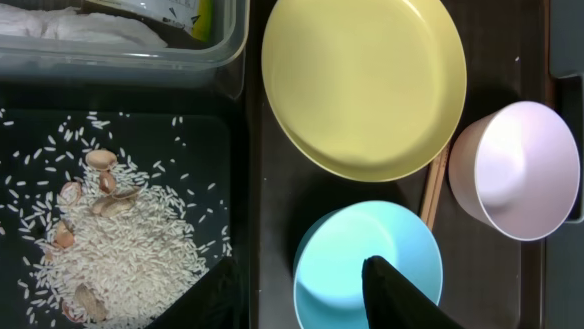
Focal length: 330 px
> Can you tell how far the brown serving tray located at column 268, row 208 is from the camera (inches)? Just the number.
10.4
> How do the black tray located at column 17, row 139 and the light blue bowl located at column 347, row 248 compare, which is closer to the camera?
black tray
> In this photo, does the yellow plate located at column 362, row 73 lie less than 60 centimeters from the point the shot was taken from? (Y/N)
Y.
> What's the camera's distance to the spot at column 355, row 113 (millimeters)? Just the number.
280
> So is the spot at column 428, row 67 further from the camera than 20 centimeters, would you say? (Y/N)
Y.
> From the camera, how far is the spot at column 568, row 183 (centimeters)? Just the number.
28.8
